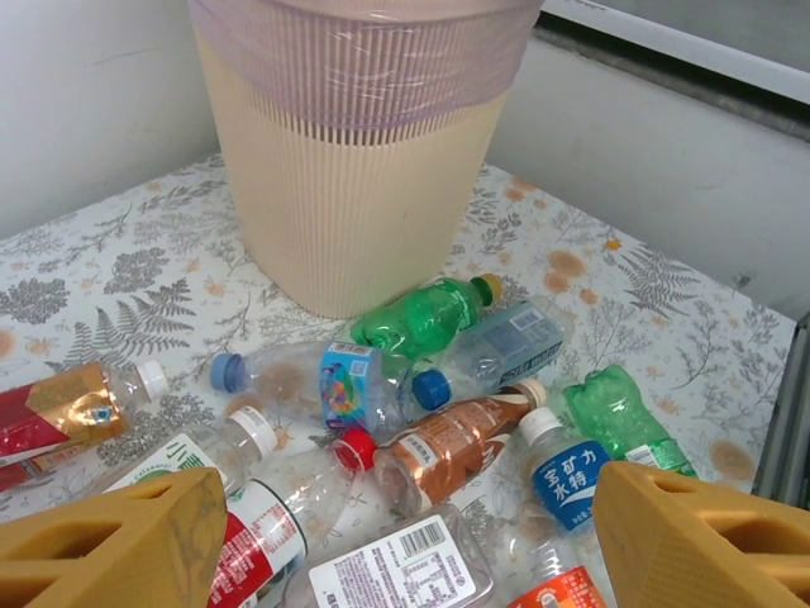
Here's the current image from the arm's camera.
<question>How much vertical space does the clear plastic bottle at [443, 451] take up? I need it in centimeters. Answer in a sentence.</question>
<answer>It stands 6.4 cm high.</answer>
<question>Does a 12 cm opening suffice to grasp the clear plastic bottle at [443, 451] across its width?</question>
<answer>Yes.</answer>
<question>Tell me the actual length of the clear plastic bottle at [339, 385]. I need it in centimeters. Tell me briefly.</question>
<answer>About 17.0 cm, I think.</answer>
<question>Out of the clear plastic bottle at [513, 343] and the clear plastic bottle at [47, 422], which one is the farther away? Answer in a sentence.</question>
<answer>That's the clear plastic bottle at [513, 343].</answer>
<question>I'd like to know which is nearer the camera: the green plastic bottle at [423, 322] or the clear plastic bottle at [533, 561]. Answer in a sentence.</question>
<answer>It looks like the clear plastic bottle is nearer.</answer>
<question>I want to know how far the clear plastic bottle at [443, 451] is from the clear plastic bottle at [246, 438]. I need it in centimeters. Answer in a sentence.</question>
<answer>The distance is about 14.2 cm.</answer>
